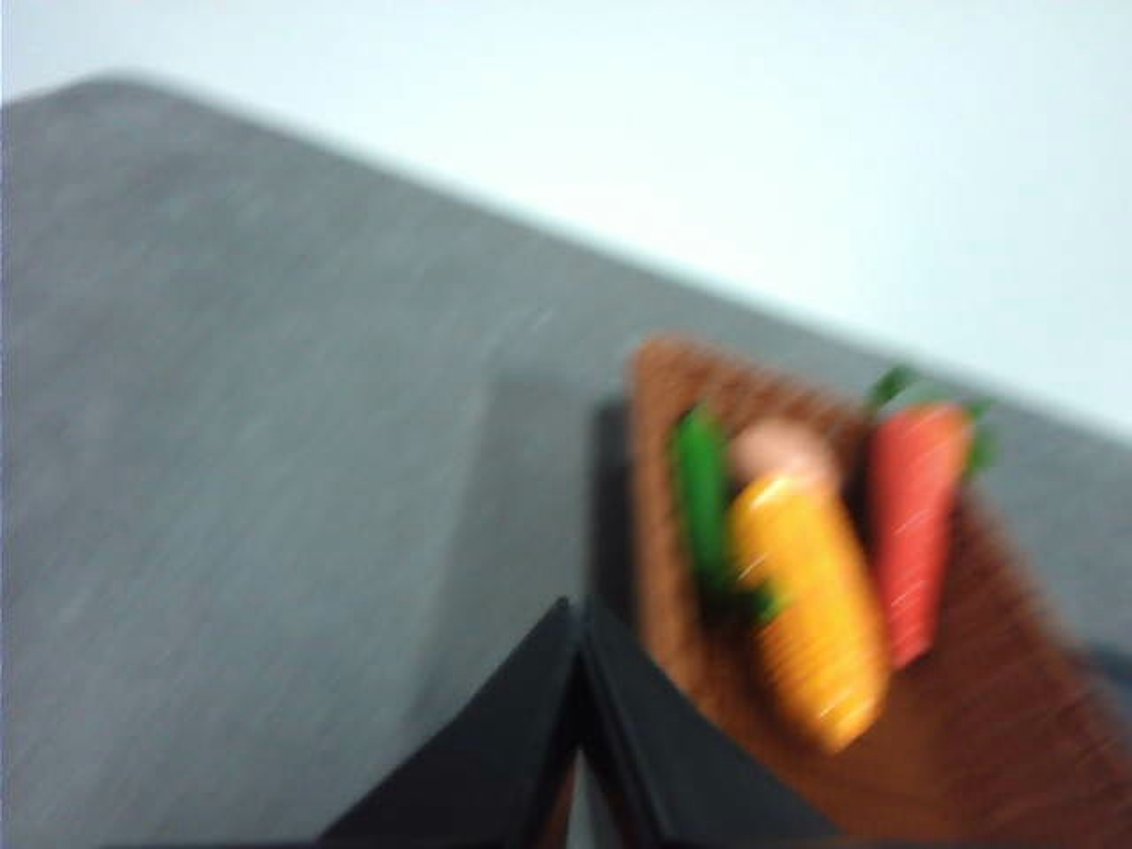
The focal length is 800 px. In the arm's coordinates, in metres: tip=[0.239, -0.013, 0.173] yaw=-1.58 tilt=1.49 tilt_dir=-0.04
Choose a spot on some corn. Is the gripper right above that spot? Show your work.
Corn: at (800, 558)
Where the gripper would land: below the image
Error right in the image ≈ 0.123 m
Error up in the image ≈ 0.177 m
Image right, in the arm's axes = (cos(yaw), sin(yaw)) = (cos(-1.58), sin(-1.58)) = (-0.009, -1.000)
Image up, in the arm's axes = (-sin(yaw), cos(yaw)) = (1.000, -0.009)
Move = error right × image right + error up × image up = 0.123 × (-0.009, -1.000) + 0.177 × (1.000, -0.009) = (0.176, -0.125) m
Target = tip + move = (0.239, -0.013) + (0.176, -0.125) = (0.415, -0.138) m
Length of the move = √(0.176² + (-0.125)²) = 0.216 m
Lined up (within 0.02 m)? 0.216 ≥ 0.02, so no
